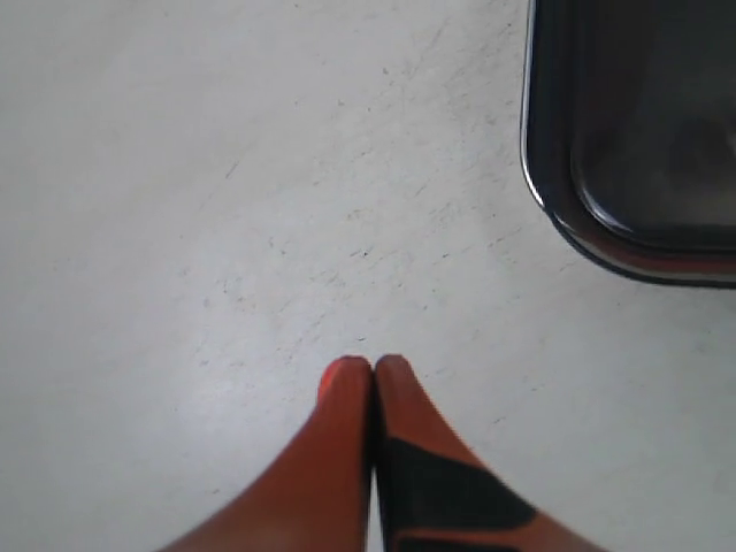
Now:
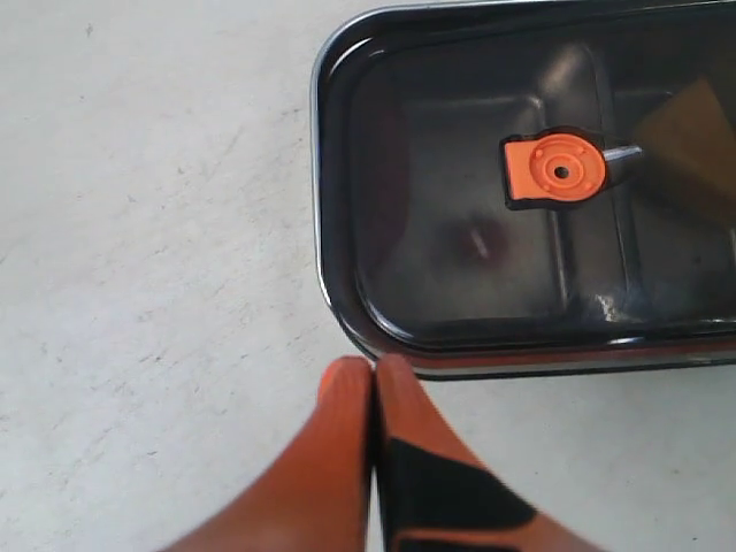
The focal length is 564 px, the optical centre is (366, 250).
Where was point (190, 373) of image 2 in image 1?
[394, 269]
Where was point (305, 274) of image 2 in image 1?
[509, 173]
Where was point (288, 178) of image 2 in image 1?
[493, 70]
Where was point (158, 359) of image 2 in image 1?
[365, 255]
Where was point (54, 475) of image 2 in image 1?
[281, 351]
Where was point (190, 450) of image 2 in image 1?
[394, 340]
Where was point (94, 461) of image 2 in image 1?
[313, 342]
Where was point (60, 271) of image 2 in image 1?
[282, 173]
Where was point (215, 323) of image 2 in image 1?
[417, 223]
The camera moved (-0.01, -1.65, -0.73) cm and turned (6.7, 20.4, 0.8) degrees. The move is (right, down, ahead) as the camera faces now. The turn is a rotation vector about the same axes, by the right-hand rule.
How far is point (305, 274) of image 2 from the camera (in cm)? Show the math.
In image 1: (509, 173)
Lens distortion: small
With the camera's turn undone = (509, 173) rotated by (-6.7, -20.4, -0.8) degrees = (304, 241)
Parallax in y = 241 - 274 = -33 px
Pixels from centre = 241 - 250 = -9 px
Depth = (focal length * move down - pixels from centre * move ahead) / parallax = (564 * (-1.65) - (-9) * (-0.73)) / (-33) = (-930.6 - 6.57) / (-33) = -937.17 / (-33) = 28.4 cm
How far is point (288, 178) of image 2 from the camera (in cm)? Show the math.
In image 1: (493, 70)
Lens distortion: small
With the camera's turn undone = (493, 70) rotated by (-6.7, -20.4, -0.8) degrees = (287, 143)
Parallax in y = 143 - 178 = -35 px
Pixels from centre = 143 - 250 = -107 px
Depth = (focal length * move down - pixels from centre * move ahead) / parallax = (564 * (-1.65) - (-107) * (-0.73)) / (-35) = (-930.6 - 78.11) / (-35) = -1008.71 / (-35) = 28.8 cm
